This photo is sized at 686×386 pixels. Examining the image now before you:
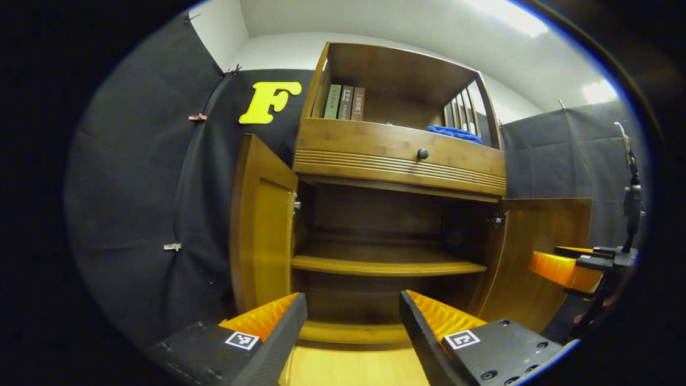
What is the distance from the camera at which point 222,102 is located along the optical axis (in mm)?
327

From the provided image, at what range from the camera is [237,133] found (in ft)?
1.09

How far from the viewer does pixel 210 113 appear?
32.3cm

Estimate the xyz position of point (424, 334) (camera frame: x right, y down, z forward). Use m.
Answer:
(0.038, 0.076, 0.063)

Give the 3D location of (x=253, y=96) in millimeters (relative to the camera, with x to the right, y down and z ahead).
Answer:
(-190, -233, 333)

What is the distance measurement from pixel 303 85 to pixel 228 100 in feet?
0.56

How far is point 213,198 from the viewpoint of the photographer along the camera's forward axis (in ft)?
1.09

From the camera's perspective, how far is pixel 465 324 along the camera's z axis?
0.205ft

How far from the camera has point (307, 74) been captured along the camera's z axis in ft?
1.12

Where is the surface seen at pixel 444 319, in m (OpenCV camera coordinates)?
(0.054, 0.077, 0.073)

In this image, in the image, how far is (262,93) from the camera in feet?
1.10

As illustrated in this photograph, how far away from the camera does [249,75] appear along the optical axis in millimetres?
335

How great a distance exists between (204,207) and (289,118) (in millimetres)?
265

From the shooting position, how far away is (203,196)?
32.8 centimetres
